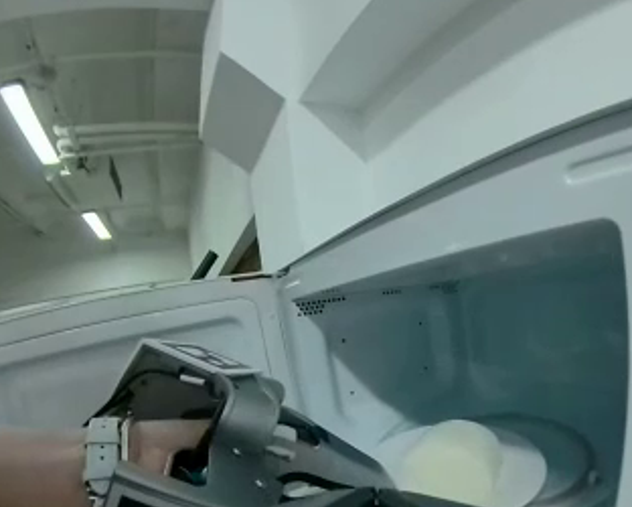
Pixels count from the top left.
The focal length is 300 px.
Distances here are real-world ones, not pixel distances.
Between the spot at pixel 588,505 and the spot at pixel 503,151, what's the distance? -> 226 millimeters
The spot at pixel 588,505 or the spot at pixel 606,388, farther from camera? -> the spot at pixel 606,388
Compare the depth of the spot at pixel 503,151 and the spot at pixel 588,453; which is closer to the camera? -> the spot at pixel 503,151
